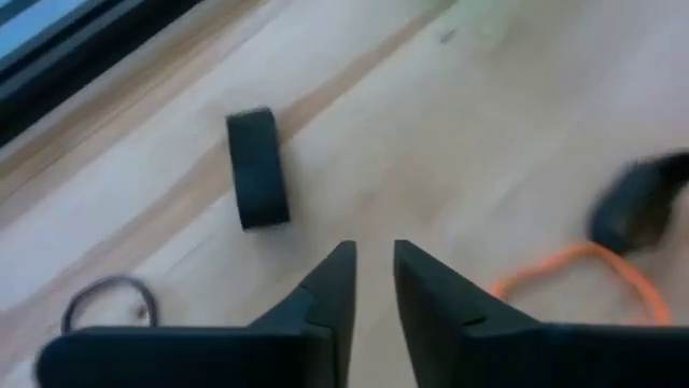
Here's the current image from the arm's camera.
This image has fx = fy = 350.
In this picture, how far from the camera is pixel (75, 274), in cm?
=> 15.6 cm from the camera.
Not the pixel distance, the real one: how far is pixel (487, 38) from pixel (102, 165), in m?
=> The distance is about 0.204 m.
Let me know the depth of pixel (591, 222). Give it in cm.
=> About 15.4 cm from the camera.
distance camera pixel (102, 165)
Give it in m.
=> Pixel (102, 165) sits about 0.168 m away.
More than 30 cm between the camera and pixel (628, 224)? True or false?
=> False.
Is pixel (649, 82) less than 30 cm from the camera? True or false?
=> True.
